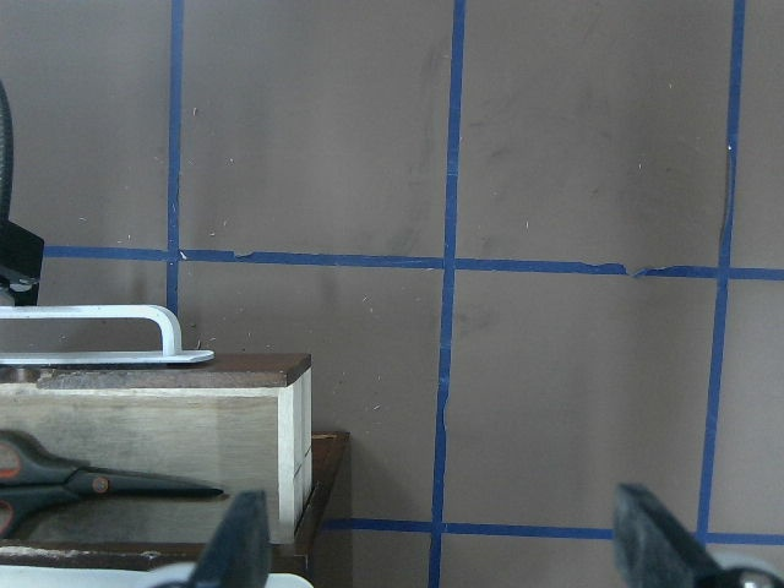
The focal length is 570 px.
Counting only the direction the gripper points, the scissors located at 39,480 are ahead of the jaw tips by 17.2 cm.
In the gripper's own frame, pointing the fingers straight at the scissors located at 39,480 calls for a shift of 22.7 cm to the left and 7.2 cm down.
